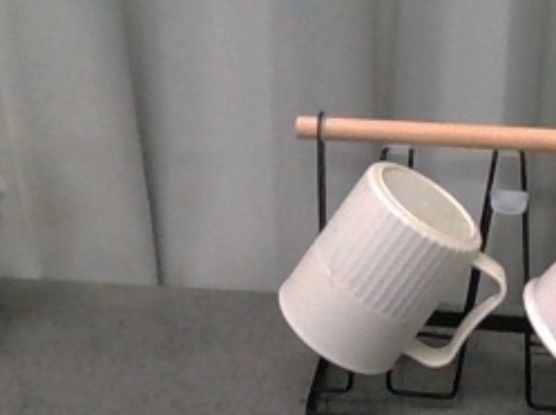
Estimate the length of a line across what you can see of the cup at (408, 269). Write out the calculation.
Physical span ≈ 11.3 cm
Endpoints: (338, 365), (457, 203)
Span in the image = √((457 − 338)² + (365 − 203)²) = 201 px
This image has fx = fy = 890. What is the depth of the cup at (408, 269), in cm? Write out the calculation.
Distance = focal length × physical span ÷ span in the image = 890 × 11.3 ÷ 201 = 50.0 cm
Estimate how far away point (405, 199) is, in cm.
48.7
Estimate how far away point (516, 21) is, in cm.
58.3
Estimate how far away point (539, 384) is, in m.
0.585
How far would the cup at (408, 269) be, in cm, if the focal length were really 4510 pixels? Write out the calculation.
Distance = focal length × physical span ÷ span in the image = 4510 × 11.3 ÷ 201 = 253.5 cm
